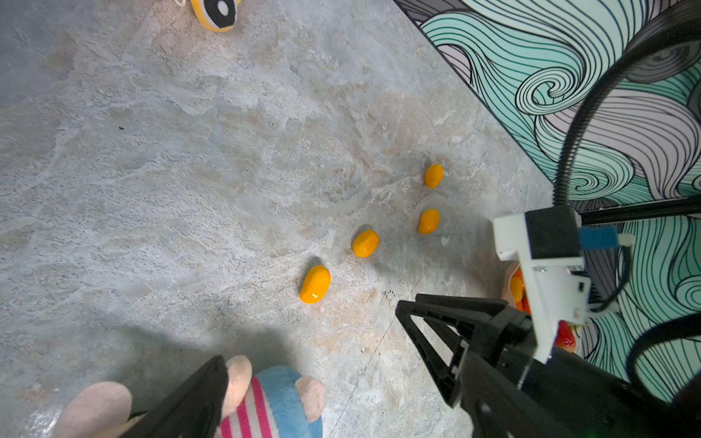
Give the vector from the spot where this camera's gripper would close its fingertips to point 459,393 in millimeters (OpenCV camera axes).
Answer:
(80, 61, 77)

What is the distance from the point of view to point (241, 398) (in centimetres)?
17.7

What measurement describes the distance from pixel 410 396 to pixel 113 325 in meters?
0.32

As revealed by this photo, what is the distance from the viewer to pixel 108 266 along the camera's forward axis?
18.8cm

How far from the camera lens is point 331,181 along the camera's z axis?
0.981 ft

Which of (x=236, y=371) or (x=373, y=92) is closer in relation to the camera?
(x=236, y=371)

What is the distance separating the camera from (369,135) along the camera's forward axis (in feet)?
1.11

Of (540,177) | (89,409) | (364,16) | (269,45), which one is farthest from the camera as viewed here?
(540,177)

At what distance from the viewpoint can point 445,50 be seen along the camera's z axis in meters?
0.48

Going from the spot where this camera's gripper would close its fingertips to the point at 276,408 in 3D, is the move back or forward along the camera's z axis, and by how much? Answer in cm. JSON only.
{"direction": "forward", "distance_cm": 8.4}

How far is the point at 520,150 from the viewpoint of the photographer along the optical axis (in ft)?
1.88

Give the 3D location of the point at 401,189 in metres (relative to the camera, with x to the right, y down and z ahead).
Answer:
(0.082, -0.046, 0.358)

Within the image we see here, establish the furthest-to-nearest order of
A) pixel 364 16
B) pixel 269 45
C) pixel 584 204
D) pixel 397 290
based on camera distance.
pixel 584 204, pixel 364 16, pixel 397 290, pixel 269 45

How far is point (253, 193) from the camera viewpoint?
0.821 ft

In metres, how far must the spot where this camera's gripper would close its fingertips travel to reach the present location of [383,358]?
0.24

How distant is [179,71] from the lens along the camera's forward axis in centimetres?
23.0

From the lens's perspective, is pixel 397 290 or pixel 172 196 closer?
pixel 172 196

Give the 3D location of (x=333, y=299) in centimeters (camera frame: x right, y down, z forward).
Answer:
(-1.3, 8.1, 28.1)

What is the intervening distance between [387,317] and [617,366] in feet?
2.31

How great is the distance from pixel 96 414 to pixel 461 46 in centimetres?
64.4

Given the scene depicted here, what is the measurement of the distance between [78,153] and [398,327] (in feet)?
1.16

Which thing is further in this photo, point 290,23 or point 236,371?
point 290,23

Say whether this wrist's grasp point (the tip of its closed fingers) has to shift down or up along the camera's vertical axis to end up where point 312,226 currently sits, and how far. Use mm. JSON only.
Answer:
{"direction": "up", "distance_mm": 48}

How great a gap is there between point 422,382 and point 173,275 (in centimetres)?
32.4

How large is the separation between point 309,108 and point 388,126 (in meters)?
0.12

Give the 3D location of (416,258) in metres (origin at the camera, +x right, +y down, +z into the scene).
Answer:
(0.104, 0.048, 0.356)

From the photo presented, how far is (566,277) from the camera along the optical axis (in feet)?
0.52
